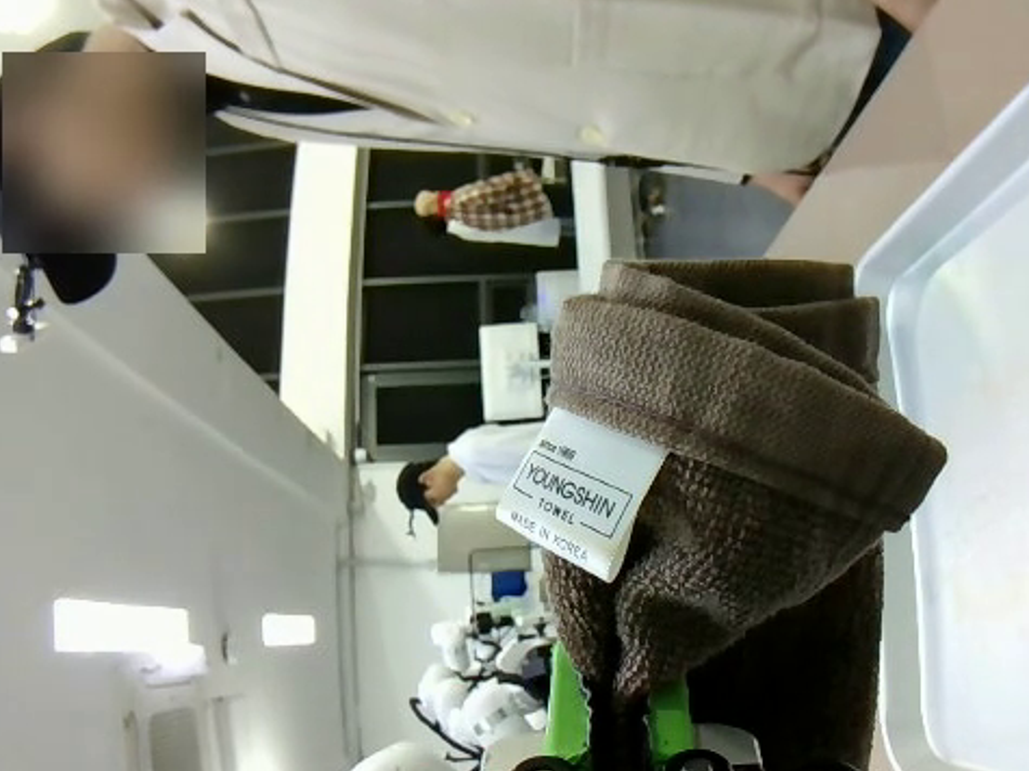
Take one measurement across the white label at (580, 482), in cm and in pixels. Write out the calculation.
Physical size ≈ 2.0 cm
Edges: (553, 551), (603, 427)
Apparent size = √((603 - 553)² + (551 - 427)²) = 134 px
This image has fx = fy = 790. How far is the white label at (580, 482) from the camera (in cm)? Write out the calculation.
Depth = focal length · physical size / apparent size = 790 · 2.0 / 134 = 11.8 cm
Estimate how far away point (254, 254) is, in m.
5.12
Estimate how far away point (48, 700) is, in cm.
194.2
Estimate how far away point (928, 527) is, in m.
0.48
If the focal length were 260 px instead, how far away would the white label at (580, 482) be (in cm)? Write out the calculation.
Depth = focal length · physical size / apparent size = 260 · 2.0 / 134 = 3.9 cm
